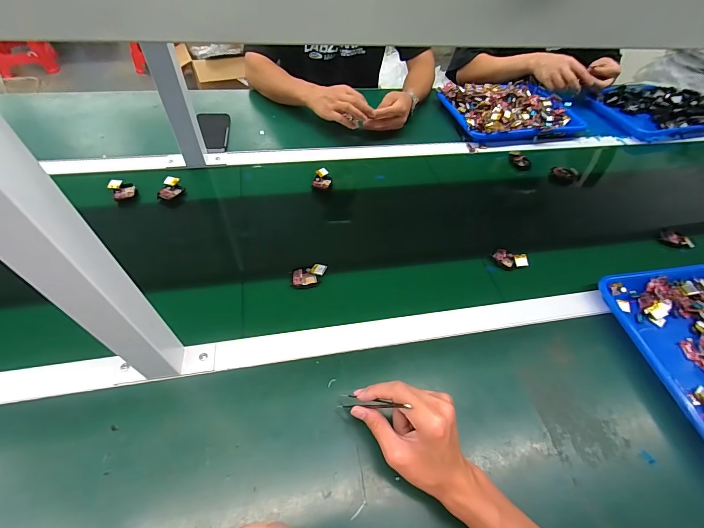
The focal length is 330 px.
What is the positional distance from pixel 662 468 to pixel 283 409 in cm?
46.7

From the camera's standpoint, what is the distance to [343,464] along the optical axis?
0.377 meters

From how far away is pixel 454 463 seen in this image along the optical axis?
32.9cm

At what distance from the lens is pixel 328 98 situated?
725mm

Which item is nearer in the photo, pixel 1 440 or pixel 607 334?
pixel 1 440

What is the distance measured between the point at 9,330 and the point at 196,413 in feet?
1.362

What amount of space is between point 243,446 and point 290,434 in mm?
54

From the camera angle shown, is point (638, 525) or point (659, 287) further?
point (659, 287)

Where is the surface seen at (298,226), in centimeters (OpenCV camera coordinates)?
(-18.3, -12.7, 113.5)

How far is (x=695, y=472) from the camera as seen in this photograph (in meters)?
0.409

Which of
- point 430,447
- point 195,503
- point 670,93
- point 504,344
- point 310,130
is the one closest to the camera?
point 430,447

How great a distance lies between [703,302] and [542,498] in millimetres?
427

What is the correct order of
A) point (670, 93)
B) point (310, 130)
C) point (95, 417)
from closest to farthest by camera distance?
point (95, 417) < point (310, 130) < point (670, 93)

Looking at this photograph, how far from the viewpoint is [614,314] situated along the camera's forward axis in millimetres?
515

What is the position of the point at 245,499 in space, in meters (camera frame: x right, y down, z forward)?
(-0.113, 0.250, 0.351)

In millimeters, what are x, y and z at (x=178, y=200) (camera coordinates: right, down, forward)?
(-333, -122, 636)

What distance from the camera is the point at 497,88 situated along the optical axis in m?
0.881

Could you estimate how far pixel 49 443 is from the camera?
36.8 cm

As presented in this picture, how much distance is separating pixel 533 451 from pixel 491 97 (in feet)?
2.666

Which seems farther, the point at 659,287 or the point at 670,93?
the point at 670,93

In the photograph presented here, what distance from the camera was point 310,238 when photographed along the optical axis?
1170mm

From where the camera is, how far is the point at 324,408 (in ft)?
1.349

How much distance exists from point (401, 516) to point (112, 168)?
2.366ft
